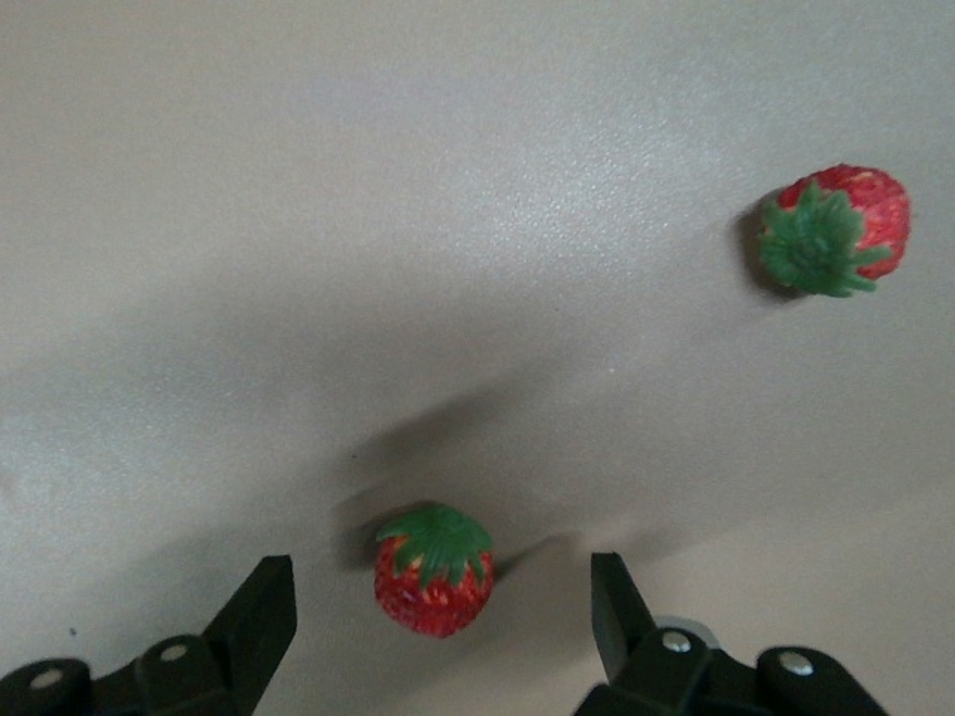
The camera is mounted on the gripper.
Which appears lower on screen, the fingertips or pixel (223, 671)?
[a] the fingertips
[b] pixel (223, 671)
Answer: b
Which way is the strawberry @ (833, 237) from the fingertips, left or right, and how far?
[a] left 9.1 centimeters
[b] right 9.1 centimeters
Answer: b
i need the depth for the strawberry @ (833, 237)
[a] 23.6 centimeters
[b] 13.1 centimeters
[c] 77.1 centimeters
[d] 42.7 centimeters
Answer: b
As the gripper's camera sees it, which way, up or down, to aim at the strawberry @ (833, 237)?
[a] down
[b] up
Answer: b
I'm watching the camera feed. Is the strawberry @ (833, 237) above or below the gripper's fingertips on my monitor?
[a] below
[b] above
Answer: b
